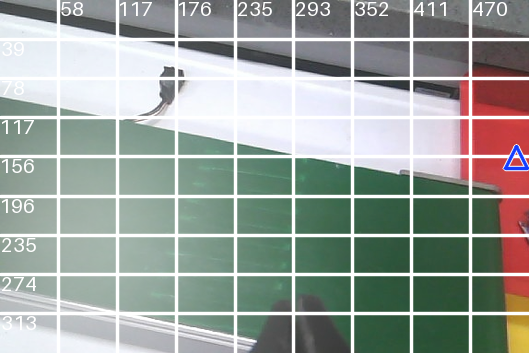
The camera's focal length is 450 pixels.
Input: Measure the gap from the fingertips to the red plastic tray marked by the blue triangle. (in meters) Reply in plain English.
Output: From the fingertips, the distance to the red plastic tray marked by the blue triangle comes to 0.414 meters.
